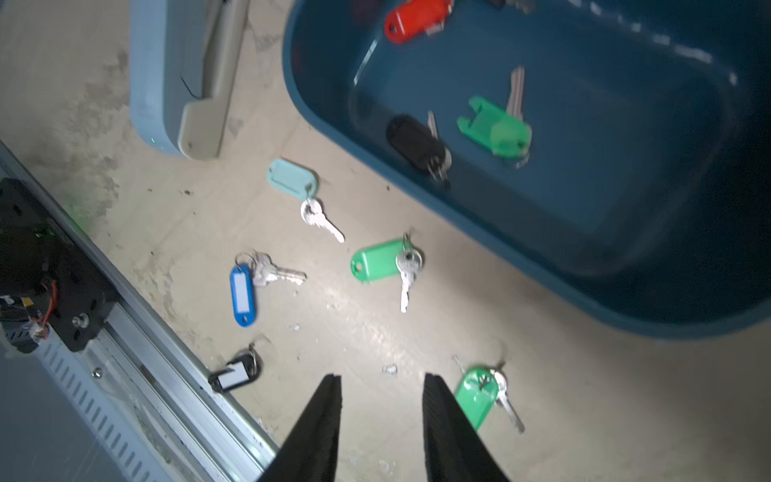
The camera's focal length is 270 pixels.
how far is the hand from the red-tagged key at the finger tips
Answer in a sentence.
The distance from the fingertips to the red-tagged key is 21.5cm.
Along the gripper's forward direction, how far do the fingertips have left to the green tag at (373, 262)? Answer in a sentence.
To be level with the green tag at (373, 262), the gripper must still advance 10.8cm.
Would the tool's pointing direction hit within 4cm of the green tag at (373, 262)?
Yep.
